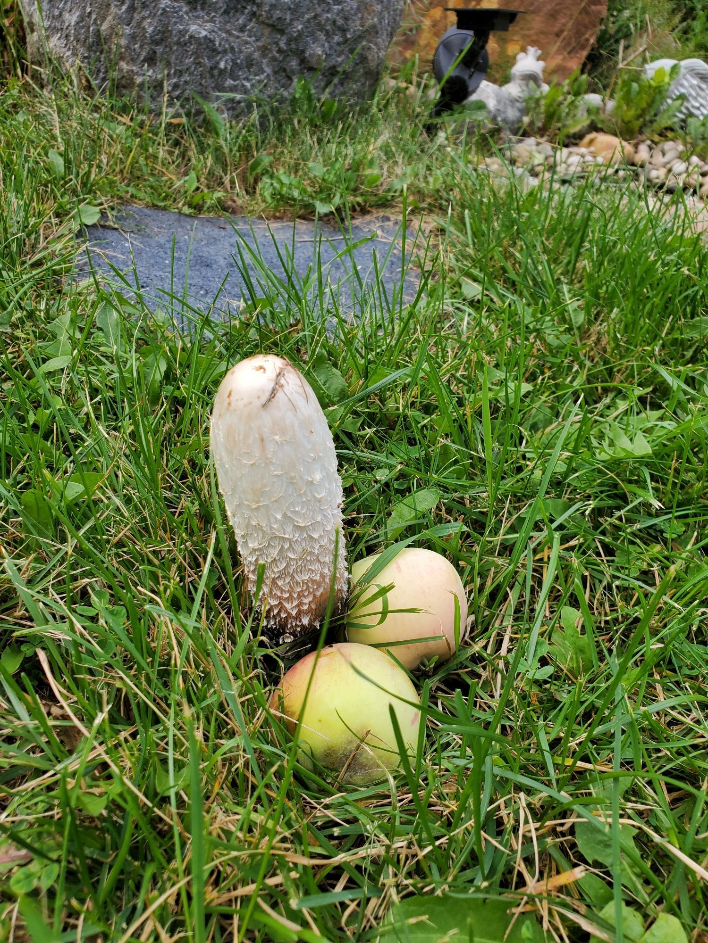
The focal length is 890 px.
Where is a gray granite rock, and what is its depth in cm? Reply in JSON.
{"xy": [253, 263], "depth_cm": 103.9}
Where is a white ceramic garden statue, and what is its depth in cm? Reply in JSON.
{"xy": [514, 89], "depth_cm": 172.0}
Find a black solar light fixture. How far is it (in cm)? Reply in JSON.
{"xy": [466, 53], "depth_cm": 143.9}
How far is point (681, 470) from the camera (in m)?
0.83
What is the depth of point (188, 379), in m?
0.84
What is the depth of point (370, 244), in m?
1.16
